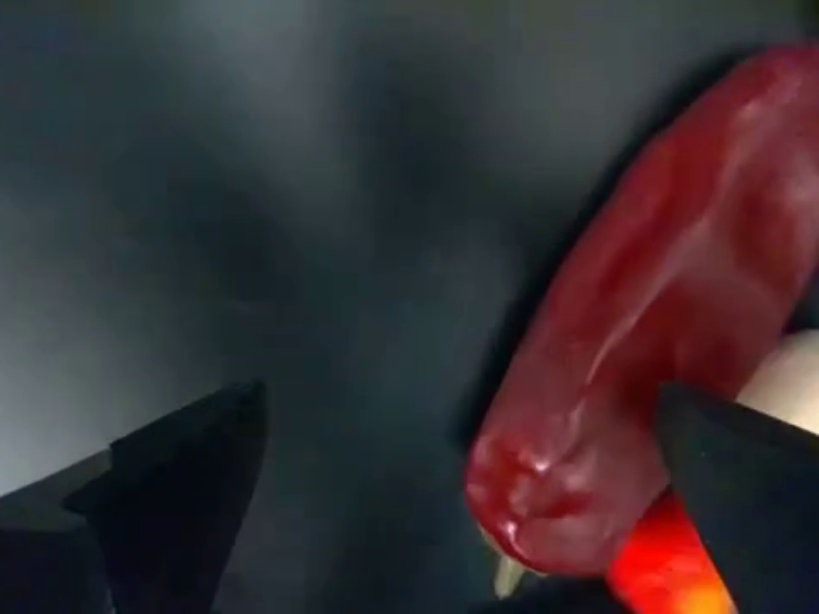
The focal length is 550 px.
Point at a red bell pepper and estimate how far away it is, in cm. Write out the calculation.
Location: (683, 273)
Edge pixels: (580, 237), (759, 363)
Size in pixels = √((759 - 580)² + (363 - 237)²) = 219 px
Physical size ≈ 4.9 cm
Depth = focal length · physical size / size in pixels = 550 · 4.9 / 219 = 12.3 cm
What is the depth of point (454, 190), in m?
0.130
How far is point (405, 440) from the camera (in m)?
0.154
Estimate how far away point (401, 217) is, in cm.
13.1
